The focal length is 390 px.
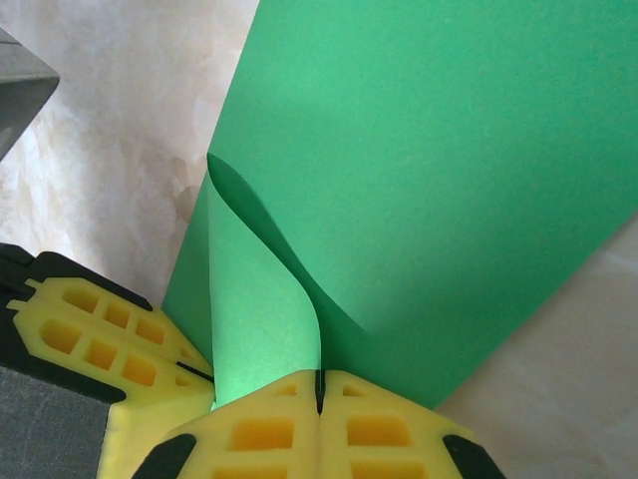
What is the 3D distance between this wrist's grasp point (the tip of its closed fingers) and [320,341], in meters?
0.013

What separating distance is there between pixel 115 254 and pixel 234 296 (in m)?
0.090

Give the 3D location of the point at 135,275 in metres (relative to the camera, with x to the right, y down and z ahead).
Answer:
(-0.077, 0.013, 0.163)

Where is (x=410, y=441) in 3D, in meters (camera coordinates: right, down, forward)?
(0.015, 0.033, 0.065)

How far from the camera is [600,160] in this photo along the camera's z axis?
0.203 ft

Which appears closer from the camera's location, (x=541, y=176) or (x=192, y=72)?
(x=541, y=176)

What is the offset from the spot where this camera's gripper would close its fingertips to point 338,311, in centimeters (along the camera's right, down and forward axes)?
(0.4, -1.8, 0.5)

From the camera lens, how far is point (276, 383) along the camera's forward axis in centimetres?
8.3

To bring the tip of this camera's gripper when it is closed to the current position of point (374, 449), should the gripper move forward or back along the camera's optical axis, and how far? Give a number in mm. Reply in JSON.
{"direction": "back", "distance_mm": 32}

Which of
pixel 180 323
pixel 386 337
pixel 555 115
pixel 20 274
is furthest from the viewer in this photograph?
pixel 180 323

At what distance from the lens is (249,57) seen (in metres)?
0.106

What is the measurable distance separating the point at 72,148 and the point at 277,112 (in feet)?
0.443

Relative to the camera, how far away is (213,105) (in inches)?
4.63

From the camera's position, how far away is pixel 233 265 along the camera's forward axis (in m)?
0.112

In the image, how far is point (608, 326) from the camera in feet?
0.211

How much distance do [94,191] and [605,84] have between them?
0.187m

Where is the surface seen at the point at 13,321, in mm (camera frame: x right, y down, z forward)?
(-78, 20, 99)

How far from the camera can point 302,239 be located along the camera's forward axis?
0.103 metres

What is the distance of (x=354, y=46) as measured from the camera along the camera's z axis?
0.086 metres

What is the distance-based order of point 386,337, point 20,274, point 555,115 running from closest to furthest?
1. point 555,115
2. point 386,337
3. point 20,274

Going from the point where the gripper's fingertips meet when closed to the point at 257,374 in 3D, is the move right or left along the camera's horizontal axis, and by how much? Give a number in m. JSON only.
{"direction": "left", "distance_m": 0.018}

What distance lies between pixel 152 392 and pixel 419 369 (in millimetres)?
75

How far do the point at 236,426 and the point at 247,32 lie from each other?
3.80 inches

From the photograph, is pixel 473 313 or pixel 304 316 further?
pixel 304 316

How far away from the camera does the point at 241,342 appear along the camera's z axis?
0.113 metres

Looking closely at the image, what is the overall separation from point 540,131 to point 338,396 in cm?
6.1
